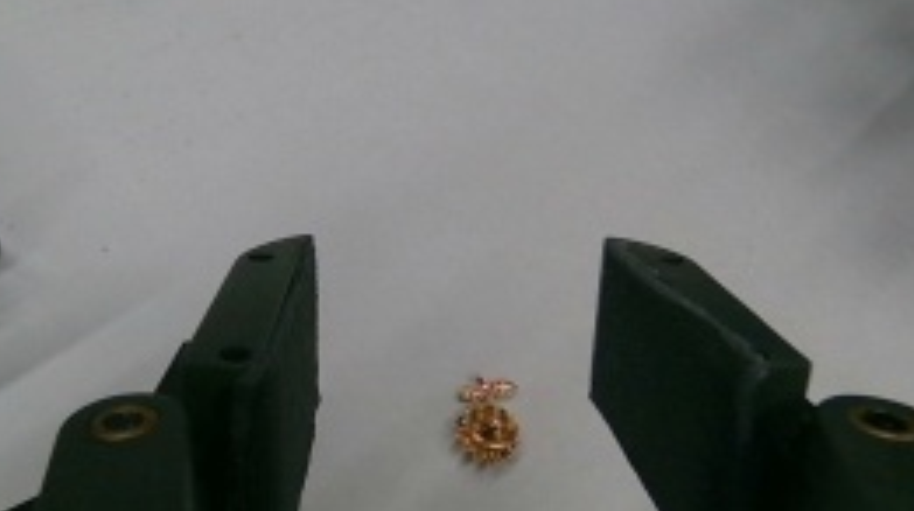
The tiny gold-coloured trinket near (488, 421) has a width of thirteen millimetres.
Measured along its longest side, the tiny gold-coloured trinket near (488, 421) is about twenty millimetres.
